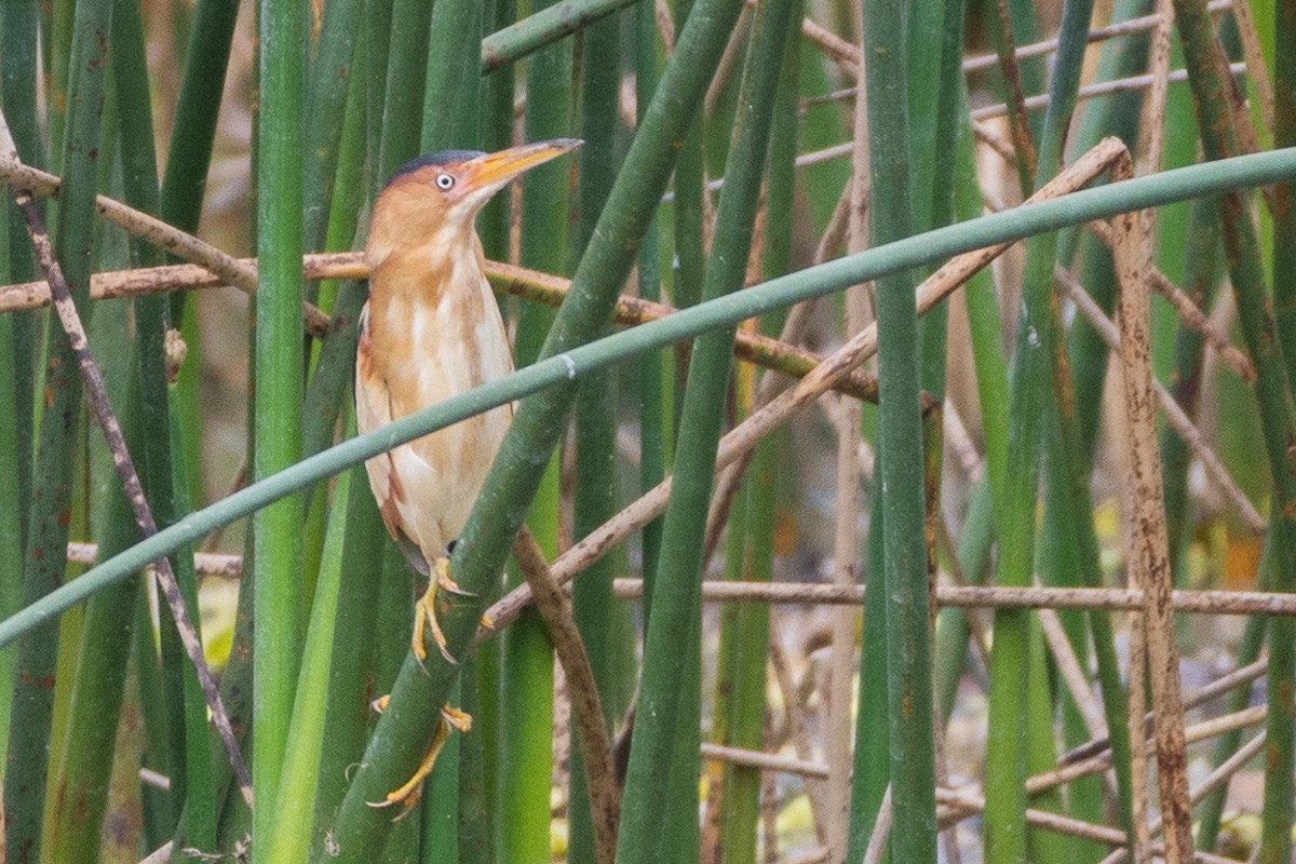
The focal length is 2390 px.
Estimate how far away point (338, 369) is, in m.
0.816
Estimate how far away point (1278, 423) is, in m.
0.899
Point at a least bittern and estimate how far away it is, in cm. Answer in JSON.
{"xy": [433, 362], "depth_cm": 91.6}
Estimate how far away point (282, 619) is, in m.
0.751
